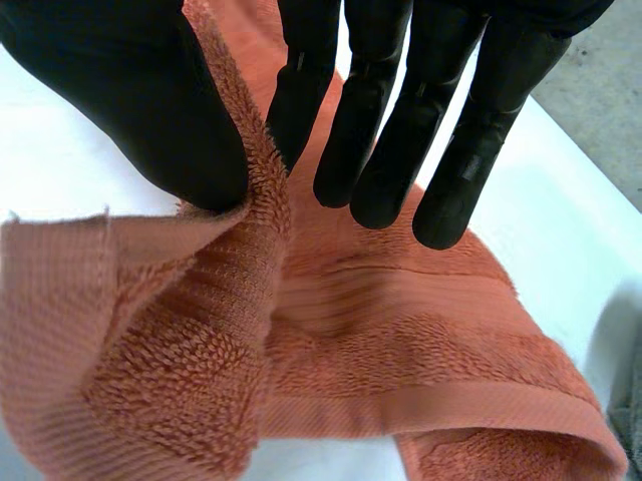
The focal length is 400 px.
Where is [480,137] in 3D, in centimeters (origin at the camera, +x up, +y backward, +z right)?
(2.9, -11.3, 4.7)

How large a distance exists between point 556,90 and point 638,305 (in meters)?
0.329

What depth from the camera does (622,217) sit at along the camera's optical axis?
481 mm

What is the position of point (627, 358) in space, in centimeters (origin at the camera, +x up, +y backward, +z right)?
(-9.3, -30.2, 23.9)

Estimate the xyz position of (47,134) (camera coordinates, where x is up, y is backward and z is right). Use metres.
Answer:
(0.045, -0.172, -0.118)

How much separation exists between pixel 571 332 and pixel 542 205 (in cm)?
13.8

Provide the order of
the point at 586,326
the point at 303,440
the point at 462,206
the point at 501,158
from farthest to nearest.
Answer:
1. the point at 501,158
2. the point at 586,326
3. the point at 303,440
4. the point at 462,206

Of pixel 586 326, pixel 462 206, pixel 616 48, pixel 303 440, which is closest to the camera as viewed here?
pixel 462 206

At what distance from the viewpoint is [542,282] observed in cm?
30.3

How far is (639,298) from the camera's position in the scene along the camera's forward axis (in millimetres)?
375

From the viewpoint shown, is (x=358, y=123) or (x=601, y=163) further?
(x=601, y=163)

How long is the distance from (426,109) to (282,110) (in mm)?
49

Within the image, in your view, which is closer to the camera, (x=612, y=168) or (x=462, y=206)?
(x=462, y=206)

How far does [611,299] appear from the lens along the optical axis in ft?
1.127

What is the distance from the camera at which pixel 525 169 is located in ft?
1.327

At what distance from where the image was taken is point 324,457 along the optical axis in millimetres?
157

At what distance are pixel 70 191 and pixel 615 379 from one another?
358 mm

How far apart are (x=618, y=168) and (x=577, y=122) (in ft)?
0.272

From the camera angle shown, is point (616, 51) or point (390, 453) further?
point (616, 51)

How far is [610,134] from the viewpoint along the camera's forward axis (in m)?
0.526

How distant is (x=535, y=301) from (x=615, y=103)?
1.291 feet

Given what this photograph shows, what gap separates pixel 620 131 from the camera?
51.8 centimetres

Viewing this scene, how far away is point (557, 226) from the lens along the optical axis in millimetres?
368
